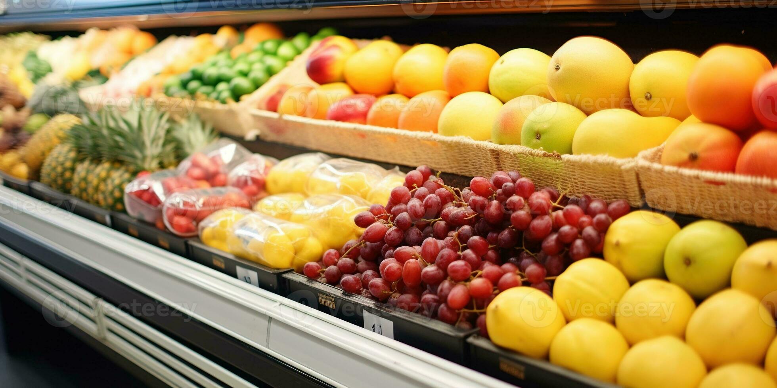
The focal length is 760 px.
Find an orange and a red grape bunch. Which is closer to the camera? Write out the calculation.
Orange: at (725, 86), depth ≈ 76.0 cm
Red grape bunch: at (464, 243), depth ≈ 87.2 cm
Compare the depths: 76.0 < 87.2
Answer: orange
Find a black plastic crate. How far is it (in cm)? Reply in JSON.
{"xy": [383, 319], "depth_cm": 87.4}
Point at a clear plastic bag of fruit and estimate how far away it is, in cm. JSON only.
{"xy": [275, 242], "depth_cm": 104.5}
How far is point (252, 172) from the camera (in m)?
1.367
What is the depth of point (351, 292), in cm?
93.3
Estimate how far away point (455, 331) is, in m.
0.810
